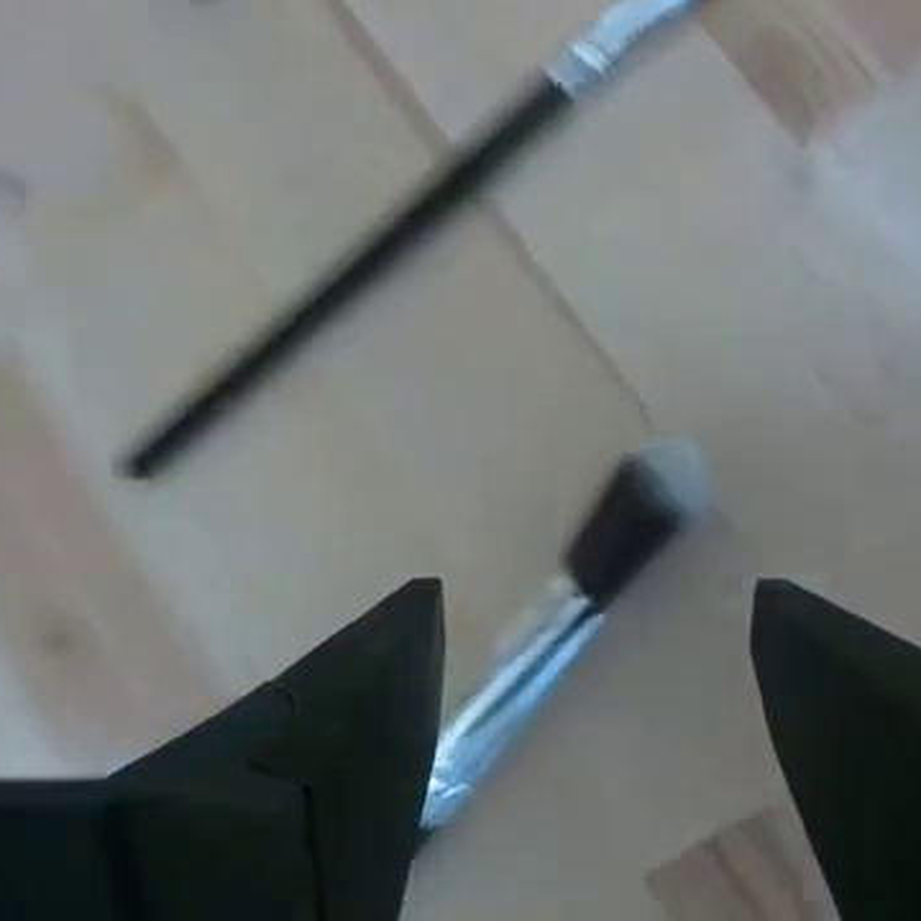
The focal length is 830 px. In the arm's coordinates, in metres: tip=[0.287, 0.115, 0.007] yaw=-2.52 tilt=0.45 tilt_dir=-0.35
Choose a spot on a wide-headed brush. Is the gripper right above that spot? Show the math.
Wide-headed brush: at (599, 533)
Where the gripper would land: (627, 579)
Gap right in the image ≈ -0.005 m
Gap up in the image ≈ 0.007 m
Image right, in the arm's axes = (cos(yaw), sin(yaw)) = (cos(-2.52), sin(-2.52)) = (-0.813, -0.582)
Image up, in the arm's axes = (-sin(yaw), cos(yaw)) = (0.582, -0.813)
Move = gap right × image right + gap up × image up = -0.005 × (-0.813, -0.582) + 0.007 × (0.582, -0.813) = (0.008, -0.003) m
Goal = tip + move = (0.287, 0.115) + (0.008, -0.003) = (0.295, 0.112) m
Distance to move = √(0.008² + (-0.003)²) = 0.009 m
Lined up (within 0.02 m)? 0.009 < 0.02, so yes
